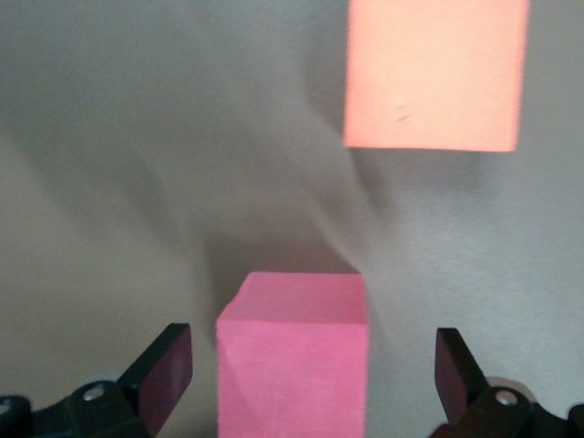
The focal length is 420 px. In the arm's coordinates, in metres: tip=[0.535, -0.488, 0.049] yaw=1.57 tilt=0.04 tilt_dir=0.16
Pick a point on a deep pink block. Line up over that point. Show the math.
Deep pink block: pixel (292, 331)
Spot straight below the gripper: (314, 348)
Error right in the picture ≈ -0.007 m
Error up in the picture ≈ 0.013 m
Picture right, in the arm's axes = (cos(yaw), sin(yaw)) = (cos(1.57), sin(1.57)) = (0.001, 1.000)
Picture up, in the arm's axes = (-sin(yaw), cos(yaw)) = (-1.000, 0.001)
Move = error right × picture right + error up × picture up = -0.007 × (0.001, 1.000) + 0.013 × (-1.000, 0.001) = (-0.013, -0.007) m
New position = tip + move = (0.535, -0.488) + (-0.013, -0.007) = (0.522, -0.495) m
Length of the move = √((-0.013)² + (-0.007)²) = 0.015 m
Lined up to begin with (within 0.02 m)? 0.015 < 0.02, so yes
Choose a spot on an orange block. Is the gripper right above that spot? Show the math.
Orange block: pixel (438, 42)
Spot straight below the gripper: (314, 348)
Error right in the picture ≈ 0.047 m
Error up in the picture ≈ 0.115 m
Picture right, in the arm's axes = (cos(yaw), sin(yaw)) = (cos(1.57), sin(1.57)) = (0.001, 1.000)
Picture up, in the arm's axes = (-sin(yaw), cos(yaw)) = (-1.000, 0.001)
Move = error right × picture right + error up × picture up = 0.047 × (0.001, 1.000) + 0.115 × (-1.000, 0.001) = (-0.115, 0.047) m
New position = tip + move = (0.535, -0.488) + (-0.115, 0.047) = (0.420, -0.441) m
Length of the move = √((-0.115)² + 0.047²) = 0.124 m
Lined up (within 0.02 m)? 0.124 ≥ 0.02, so no
